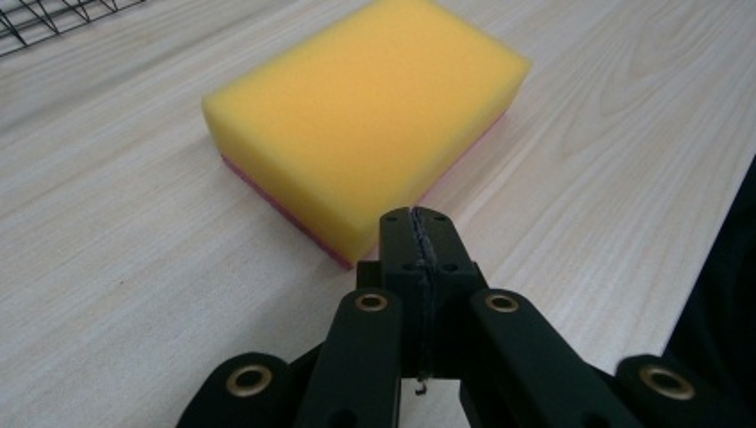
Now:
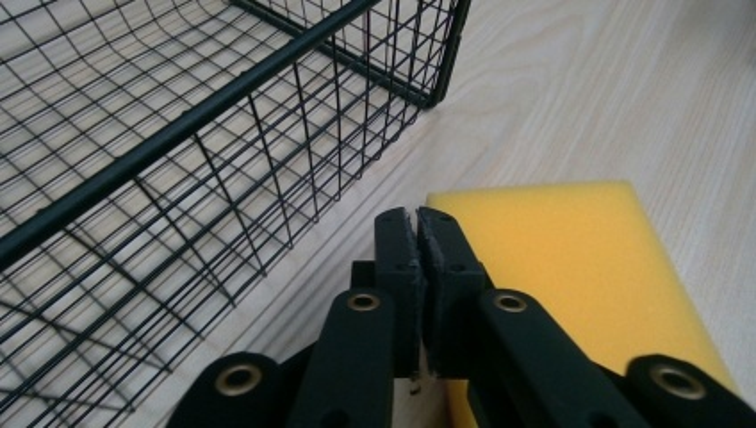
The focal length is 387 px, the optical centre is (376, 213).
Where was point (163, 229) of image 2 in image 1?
out of view
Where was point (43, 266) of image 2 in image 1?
out of view
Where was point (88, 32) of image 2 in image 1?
out of view
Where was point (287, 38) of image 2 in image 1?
out of view
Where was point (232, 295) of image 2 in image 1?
out of view
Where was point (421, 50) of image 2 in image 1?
out of view
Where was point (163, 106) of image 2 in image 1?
out of view
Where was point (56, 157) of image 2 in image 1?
out of view
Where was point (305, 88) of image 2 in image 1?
out of view
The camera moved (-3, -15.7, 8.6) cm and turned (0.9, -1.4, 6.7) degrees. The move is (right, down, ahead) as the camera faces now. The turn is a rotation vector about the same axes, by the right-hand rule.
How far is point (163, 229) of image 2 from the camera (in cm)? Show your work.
Match in image 1: out of view, so can't triangulate
Depth ≈ 14.2 cm
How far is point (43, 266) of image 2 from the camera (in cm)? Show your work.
Match in image 1: out of view, so can't triangulate
Depth ≈ 13.2 cm
